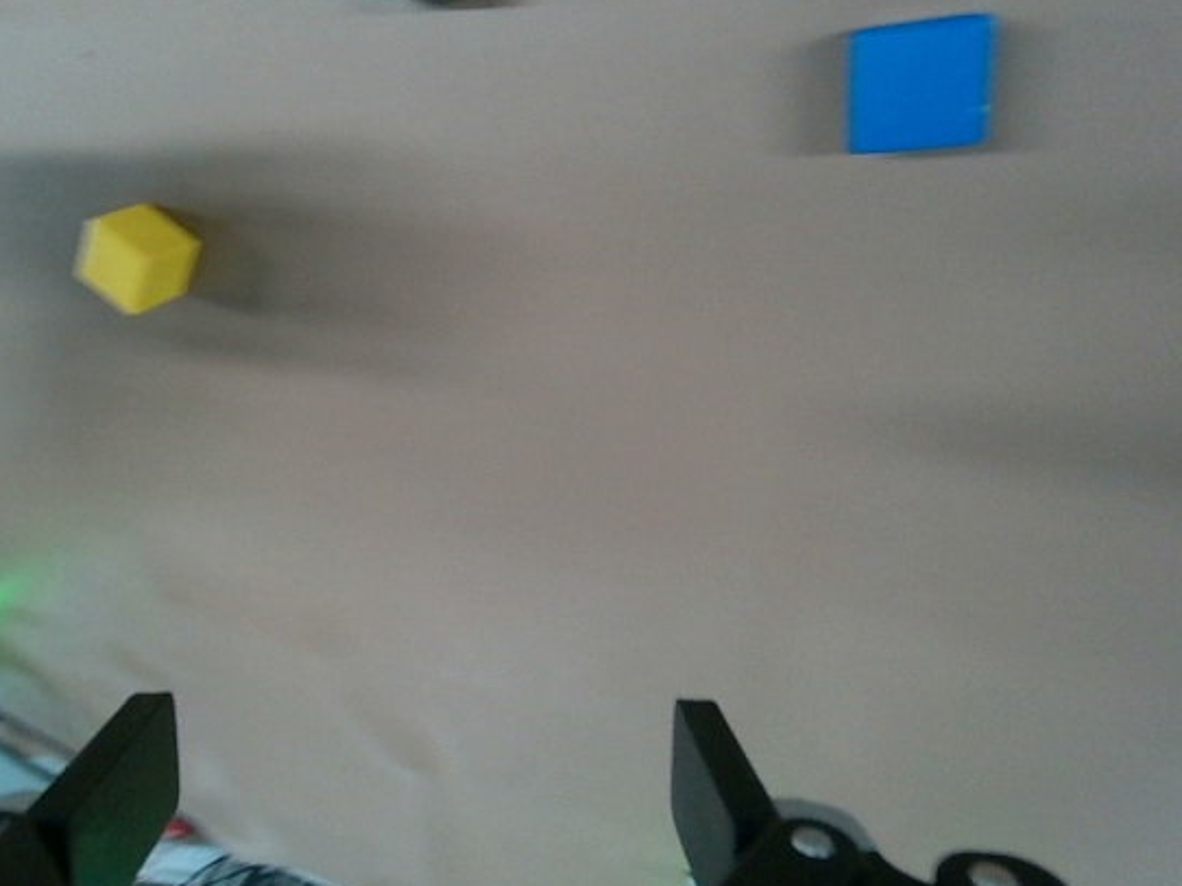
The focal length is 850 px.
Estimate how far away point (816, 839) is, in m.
0.103
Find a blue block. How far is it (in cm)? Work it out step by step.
Location: (917, 75)
Edges: (921, 22), (921, 149)
Span in pixels = 149 - 22 = 127 px
Real span ~ 4.9 cm
Distance = focal length * real span / span in pixels = 850 * 4.9 / 127 = 32.8 cm
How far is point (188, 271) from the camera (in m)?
0.598
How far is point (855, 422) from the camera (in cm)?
45.8
